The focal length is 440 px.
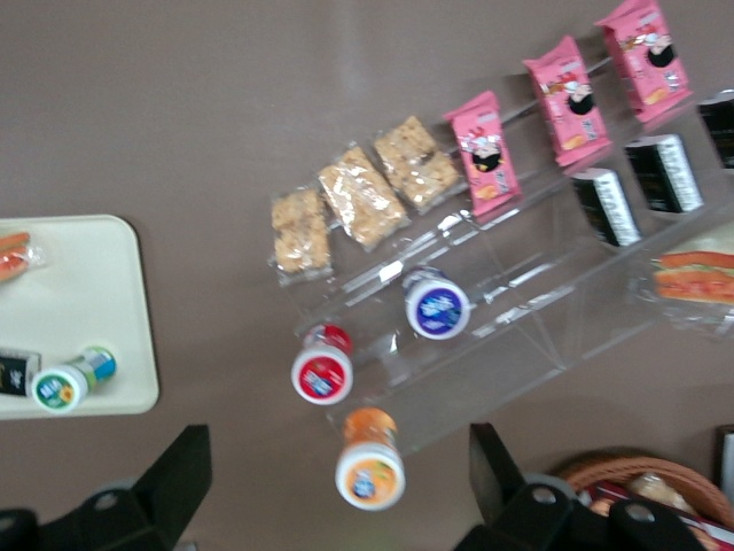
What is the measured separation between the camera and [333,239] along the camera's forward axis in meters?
0.56

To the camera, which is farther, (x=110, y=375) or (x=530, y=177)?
(x=110, y=375)

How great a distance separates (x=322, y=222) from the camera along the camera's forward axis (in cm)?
52.3

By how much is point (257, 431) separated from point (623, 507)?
58.6 centimetres

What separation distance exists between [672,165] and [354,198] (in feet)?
1.05

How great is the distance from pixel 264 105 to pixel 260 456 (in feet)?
1.54

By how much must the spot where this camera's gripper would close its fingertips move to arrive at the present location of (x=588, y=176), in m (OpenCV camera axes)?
(0.221, -0.151, 0.273)

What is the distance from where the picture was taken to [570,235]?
1.835ft

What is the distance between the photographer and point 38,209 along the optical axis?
1.806 feet

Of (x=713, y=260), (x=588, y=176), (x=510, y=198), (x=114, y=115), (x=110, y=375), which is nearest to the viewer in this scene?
(x=713, y=260)

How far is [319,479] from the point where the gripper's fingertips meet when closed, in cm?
53.3

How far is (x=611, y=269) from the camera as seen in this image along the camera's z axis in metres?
0.57

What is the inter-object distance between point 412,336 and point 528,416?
0.663 feet

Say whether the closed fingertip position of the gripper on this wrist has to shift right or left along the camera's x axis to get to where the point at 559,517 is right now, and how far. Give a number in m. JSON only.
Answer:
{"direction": "right", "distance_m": 0.048}

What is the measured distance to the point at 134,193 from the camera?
1.796 ft

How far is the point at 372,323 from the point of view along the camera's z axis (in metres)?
0.58

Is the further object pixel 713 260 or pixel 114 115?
pixel 114 115

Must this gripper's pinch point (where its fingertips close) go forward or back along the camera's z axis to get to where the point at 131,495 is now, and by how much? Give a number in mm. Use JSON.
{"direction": "back", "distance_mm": 55}

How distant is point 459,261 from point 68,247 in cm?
49.9

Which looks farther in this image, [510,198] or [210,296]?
[210,296]

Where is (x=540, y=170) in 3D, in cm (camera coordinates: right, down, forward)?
(20.8, -13.0, 54.3)

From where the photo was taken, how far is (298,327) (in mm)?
580

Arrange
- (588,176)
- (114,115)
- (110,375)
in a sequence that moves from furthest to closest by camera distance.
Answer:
(110,375)
(114,115)
(588,176)

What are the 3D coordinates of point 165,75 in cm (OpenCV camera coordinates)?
(-24.5, -23.9, 52.0)

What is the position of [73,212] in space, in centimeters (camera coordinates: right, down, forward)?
(-37.6, -8.0, 55.2)

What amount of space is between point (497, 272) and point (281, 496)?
439 millimetres

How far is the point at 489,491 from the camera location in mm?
115
